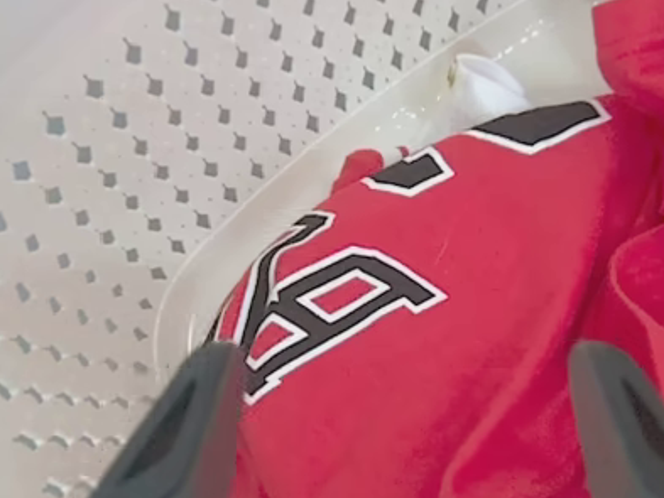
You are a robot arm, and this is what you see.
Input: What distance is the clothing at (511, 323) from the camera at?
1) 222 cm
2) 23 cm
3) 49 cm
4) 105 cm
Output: 2) 23 cm
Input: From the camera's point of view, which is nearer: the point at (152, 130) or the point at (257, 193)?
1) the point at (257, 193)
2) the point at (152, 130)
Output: 2) the point at (152, 130)
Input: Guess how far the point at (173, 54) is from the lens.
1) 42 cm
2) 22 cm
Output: 2) 22 cm
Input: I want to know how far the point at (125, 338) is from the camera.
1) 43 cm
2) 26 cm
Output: 2) 26 cm
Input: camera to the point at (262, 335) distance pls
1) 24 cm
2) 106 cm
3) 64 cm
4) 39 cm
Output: 1) 24 cm
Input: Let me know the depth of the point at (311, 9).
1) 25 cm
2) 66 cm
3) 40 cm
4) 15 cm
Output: 1) 25 cm
